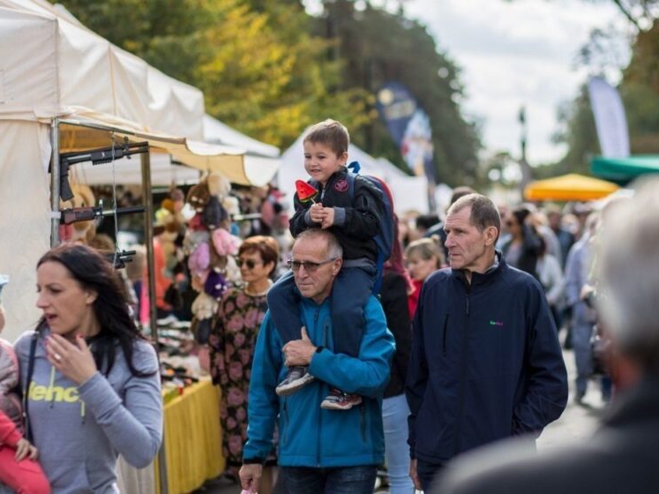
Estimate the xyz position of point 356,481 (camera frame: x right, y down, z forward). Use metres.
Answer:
(0.12, 1.01, 4.68)

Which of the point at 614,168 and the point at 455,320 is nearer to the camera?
the point at 455,320

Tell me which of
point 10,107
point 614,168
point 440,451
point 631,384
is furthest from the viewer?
point 614,168

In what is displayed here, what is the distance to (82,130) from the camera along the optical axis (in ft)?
26.3

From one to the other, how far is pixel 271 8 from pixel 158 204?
77.5 feet

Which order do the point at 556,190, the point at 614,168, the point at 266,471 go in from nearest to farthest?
the point at 266,471
the point at 614,168
the point at 556,190

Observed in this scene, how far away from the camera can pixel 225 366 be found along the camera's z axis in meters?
7.92

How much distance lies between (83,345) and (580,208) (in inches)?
798

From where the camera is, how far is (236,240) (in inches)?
349

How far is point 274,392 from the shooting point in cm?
495

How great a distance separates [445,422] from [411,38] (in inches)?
2312

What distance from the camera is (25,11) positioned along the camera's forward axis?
6.62 metres

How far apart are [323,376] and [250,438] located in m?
0.52

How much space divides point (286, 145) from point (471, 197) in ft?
90.8

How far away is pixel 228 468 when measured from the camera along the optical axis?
351 inches

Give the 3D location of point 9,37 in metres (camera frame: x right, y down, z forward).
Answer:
(-1.89, -1.24, 6.37)

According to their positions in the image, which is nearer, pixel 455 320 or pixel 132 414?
pixel 132 414

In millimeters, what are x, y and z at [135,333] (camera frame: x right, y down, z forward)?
(-658, 291, 3662)

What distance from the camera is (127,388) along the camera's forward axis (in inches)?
139

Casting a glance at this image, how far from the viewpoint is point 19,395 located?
12.4 ft

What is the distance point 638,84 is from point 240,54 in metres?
11.8

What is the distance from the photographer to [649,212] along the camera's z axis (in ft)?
5.54

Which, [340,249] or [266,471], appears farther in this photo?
[266,471]
